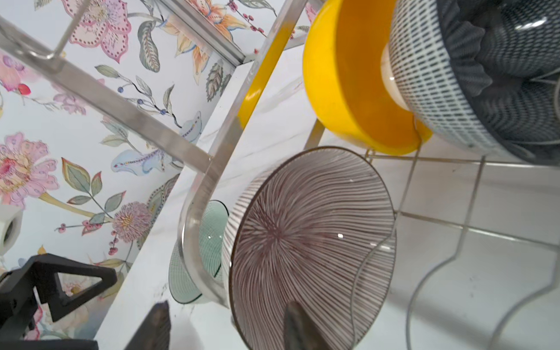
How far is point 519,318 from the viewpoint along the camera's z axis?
19.3cm

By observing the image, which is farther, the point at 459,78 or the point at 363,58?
the point at 363,58

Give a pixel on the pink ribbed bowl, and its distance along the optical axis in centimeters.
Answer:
(311,249), 21.0 centimeters

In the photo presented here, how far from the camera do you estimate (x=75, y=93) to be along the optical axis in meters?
0.13

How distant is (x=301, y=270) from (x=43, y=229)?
0.59 m

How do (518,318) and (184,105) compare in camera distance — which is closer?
(518,318)

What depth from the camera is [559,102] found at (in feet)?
0.57

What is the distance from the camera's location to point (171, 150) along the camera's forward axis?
0.17 m

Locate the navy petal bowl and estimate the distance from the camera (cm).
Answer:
(516, 44), 18.7 cm

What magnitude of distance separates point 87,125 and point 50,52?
521 mm

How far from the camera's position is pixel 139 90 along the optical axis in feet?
1.94

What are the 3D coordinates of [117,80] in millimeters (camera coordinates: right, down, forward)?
(-355, -194, 560)

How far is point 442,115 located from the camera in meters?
0.14

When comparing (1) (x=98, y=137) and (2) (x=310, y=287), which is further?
(1) (x=98, y=137)

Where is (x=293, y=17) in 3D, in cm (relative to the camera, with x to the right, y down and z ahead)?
(0.9, -11.1, 21.5)

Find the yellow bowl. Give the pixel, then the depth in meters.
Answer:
[339, 89], 0.163 meters

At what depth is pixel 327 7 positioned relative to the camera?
17.2 centimetres

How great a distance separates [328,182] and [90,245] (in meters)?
0.61

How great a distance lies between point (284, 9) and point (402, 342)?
0.771 feet

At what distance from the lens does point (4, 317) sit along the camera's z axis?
20.9 cm
